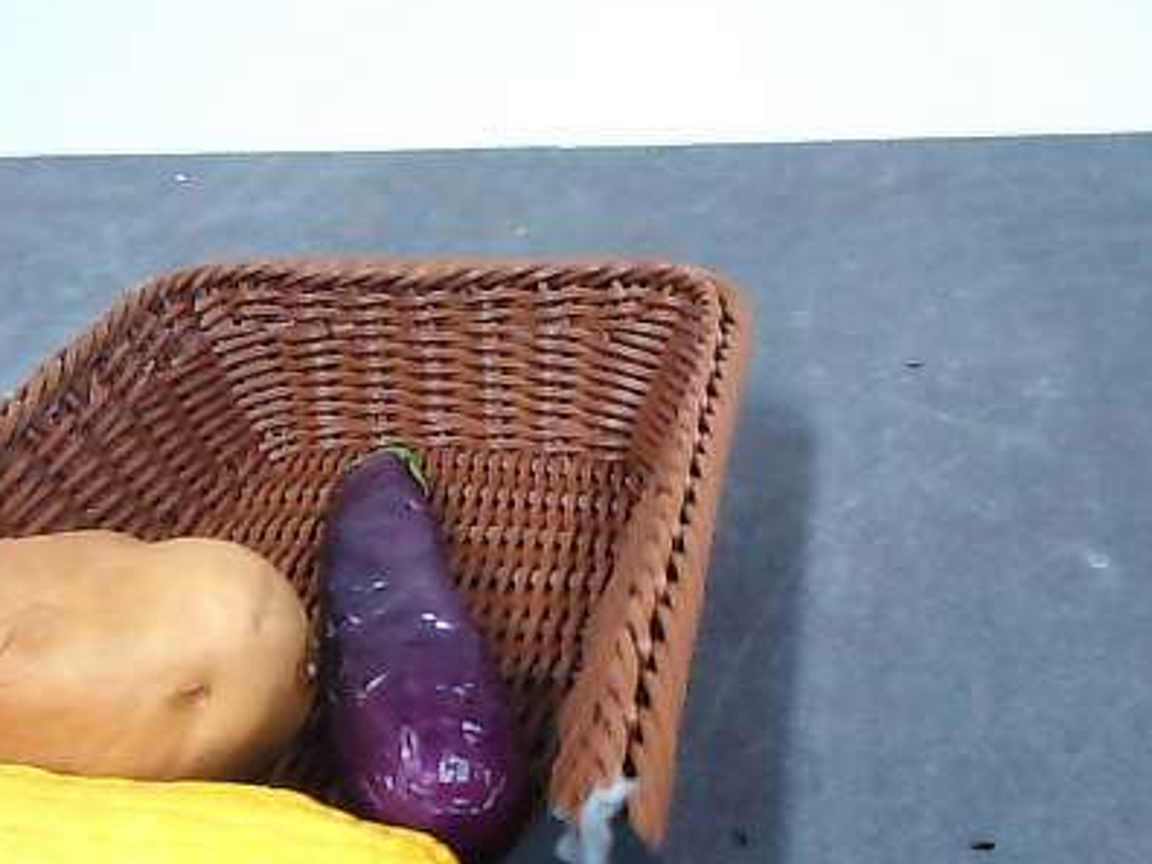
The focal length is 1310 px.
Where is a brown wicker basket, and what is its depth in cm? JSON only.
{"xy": [560, 394], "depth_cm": 41.0}
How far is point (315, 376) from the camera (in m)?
0.419
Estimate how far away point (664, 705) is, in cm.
23.6
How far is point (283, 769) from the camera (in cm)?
28.6
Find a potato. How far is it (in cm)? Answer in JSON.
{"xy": [68, 650], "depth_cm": 24.9}
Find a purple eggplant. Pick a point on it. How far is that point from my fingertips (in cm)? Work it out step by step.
Where the fingertips would meet: pixel (597, 839), depth ≈ 13.4 cm
Purple eggplant: pixel (417, 705), depth ≈ 25.3 cm
Ahead = object depth - fingertip depth = 25.3 - 13.4 = 11.9 cm
Right of the fingertips ≈ -3.5 cm
Down from the fingertips ≈ -0.3 cm
Straight-line distance = √(ahead² + right² + down²) = √(11.9² + (-3.5)² + (-0.3)²) = 12.4 cm
